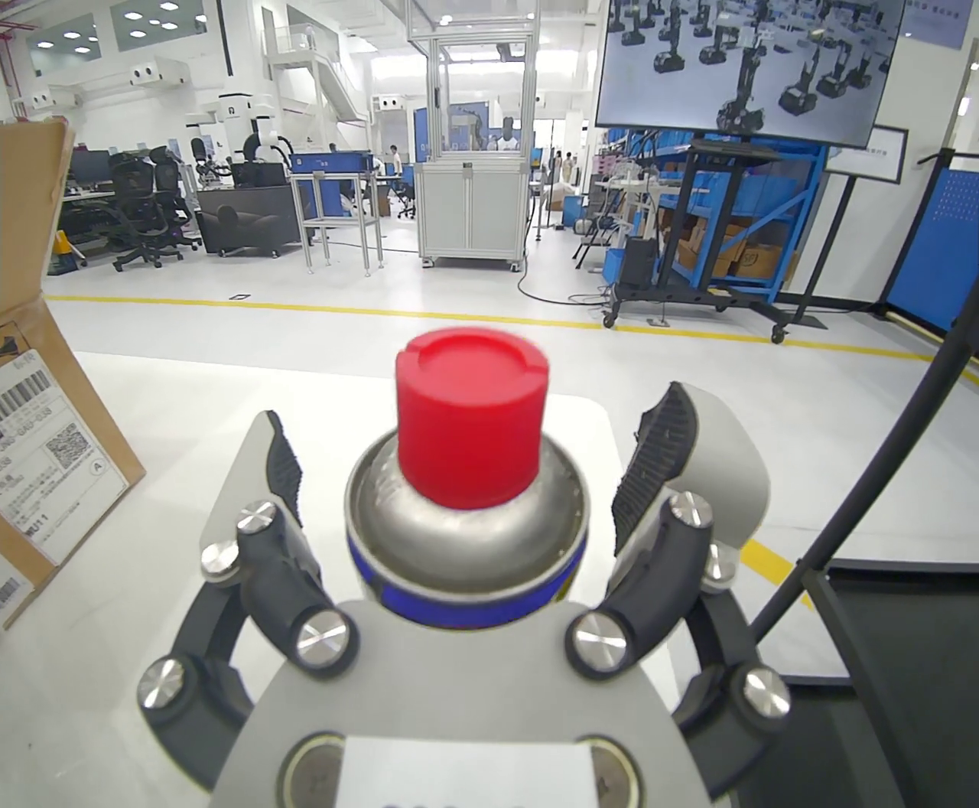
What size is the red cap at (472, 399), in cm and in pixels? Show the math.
Real size ~ 3.9 cm
Edges: (472, 327), (472, 509)
Apparent size = 509 - 327 = 182 px
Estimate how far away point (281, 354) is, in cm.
193.8
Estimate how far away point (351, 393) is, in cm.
40.9
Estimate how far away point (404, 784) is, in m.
0.04
